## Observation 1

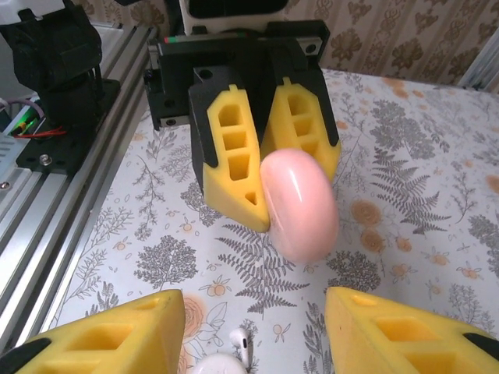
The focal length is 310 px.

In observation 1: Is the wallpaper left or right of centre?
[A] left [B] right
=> B
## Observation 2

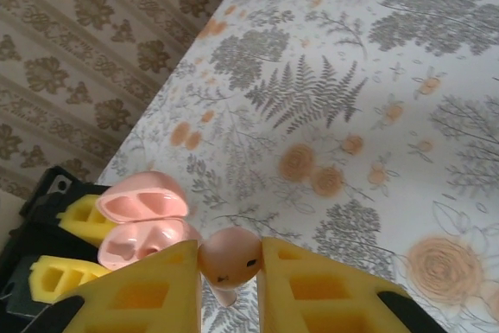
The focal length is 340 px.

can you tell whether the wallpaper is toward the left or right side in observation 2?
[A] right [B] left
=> B
